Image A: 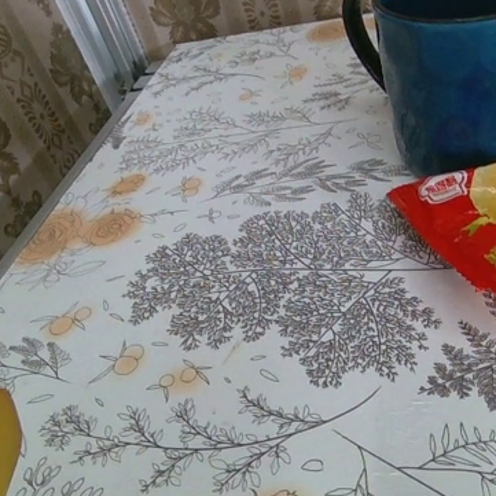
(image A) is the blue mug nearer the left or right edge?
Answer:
right
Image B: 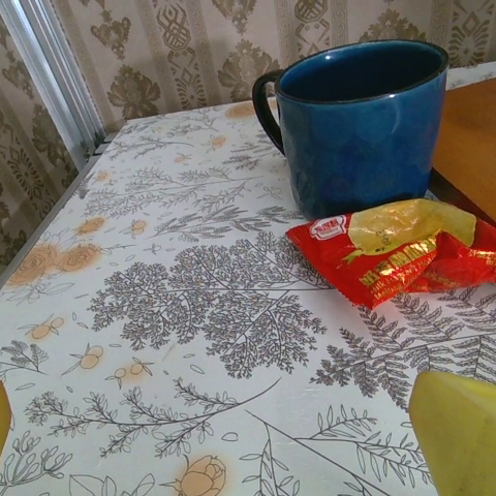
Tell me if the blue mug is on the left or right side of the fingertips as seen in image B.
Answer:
right
